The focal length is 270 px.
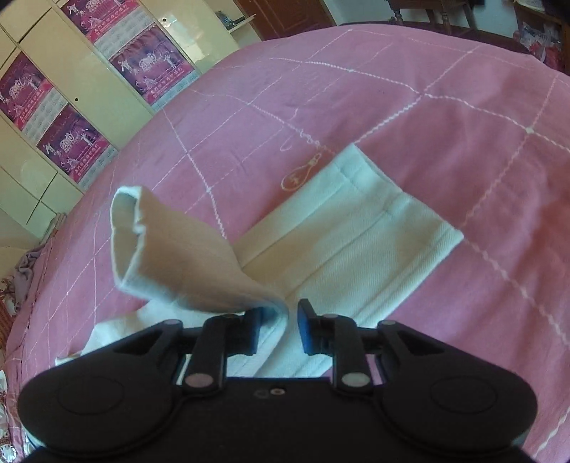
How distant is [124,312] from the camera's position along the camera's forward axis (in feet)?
0.999

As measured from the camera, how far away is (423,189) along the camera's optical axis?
0.184 meters

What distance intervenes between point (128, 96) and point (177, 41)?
480mm

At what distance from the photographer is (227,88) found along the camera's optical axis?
0.570 m

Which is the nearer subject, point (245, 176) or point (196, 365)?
point (196, 365)

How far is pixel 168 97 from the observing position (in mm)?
1455

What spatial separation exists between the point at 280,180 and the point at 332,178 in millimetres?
66

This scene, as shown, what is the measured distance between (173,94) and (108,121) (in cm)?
47.5

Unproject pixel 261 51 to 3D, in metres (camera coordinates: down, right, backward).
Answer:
(-0.593, -0.056, -0.663)

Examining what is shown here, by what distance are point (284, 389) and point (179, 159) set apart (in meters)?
0.469

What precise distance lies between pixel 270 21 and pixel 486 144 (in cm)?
241.7

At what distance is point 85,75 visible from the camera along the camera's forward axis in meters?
1.078

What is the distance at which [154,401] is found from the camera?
0.046 meters

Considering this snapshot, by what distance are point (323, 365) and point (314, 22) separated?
108.42 inches

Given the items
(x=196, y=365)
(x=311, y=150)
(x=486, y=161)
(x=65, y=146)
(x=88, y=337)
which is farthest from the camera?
(x=65, y=146)

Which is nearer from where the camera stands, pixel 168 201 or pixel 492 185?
pixel 492 185

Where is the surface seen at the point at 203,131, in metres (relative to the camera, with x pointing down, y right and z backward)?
(-0.213, -0.143, -0.459)

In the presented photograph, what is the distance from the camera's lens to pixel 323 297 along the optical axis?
0.173 metres

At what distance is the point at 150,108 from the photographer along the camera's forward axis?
56.54 inches

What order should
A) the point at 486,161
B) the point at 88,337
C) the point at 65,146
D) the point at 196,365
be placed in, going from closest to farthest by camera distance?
the point at 196,365 < the point at 486,161 < the point at 88,337 < the point at 65,146

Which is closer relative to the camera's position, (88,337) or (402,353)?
(402,353)

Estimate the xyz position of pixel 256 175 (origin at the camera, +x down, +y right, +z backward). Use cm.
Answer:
(-7.9, -2.6, -29.5)

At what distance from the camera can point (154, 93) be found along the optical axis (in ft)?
4.575
